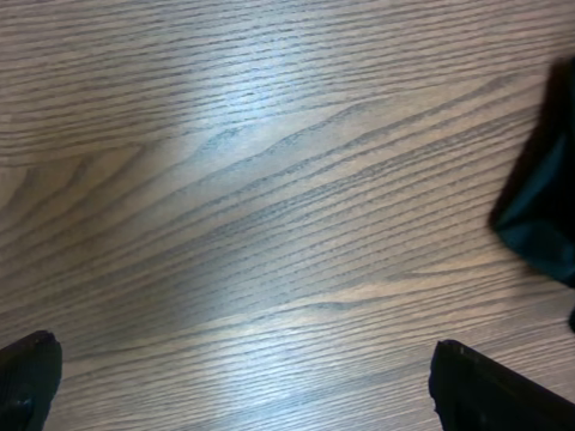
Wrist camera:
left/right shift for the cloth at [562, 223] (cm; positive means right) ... +21.3
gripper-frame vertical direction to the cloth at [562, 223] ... down
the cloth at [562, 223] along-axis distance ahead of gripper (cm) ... 16.2
